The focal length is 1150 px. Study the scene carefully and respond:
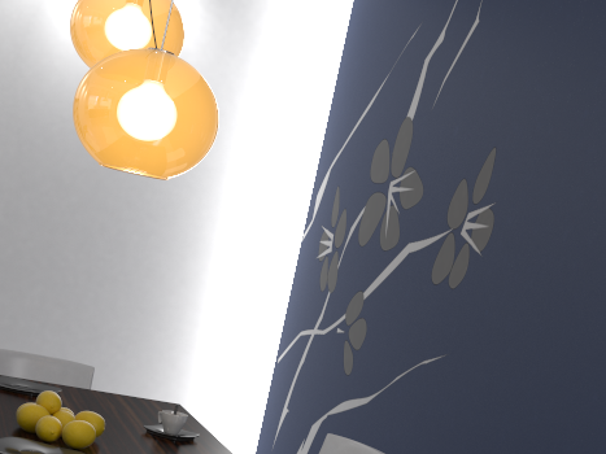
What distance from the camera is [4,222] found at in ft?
21.5

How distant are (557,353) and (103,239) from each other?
3.61 meters

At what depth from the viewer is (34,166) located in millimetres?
6598

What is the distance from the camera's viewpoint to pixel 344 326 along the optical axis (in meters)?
5.72

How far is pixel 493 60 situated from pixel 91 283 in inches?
118

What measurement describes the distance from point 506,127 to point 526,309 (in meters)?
0.82

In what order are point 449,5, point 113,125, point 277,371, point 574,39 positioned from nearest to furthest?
1. point 113,125
2. point 574,39
3. point 449,5
4. point 277,371

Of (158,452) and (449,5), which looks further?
(449,5)

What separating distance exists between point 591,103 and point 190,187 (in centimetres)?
342

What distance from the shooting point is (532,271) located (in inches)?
157

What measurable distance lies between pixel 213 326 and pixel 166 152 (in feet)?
13.8

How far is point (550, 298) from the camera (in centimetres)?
383

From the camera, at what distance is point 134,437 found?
11.4 feet

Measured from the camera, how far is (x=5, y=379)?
159 inches

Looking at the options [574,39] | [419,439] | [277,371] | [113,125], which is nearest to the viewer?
[113,125]

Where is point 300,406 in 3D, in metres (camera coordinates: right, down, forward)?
(-0.01, 0.95, 6.10)

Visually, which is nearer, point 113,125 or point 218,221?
point 113,125

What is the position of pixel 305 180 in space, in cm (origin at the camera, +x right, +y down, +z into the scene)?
(2, -28, 705)

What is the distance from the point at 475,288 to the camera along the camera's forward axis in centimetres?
440

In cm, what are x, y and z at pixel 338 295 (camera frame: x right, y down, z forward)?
(18, 35, 591)

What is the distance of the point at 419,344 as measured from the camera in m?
4.79

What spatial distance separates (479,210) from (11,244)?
311 centimetres
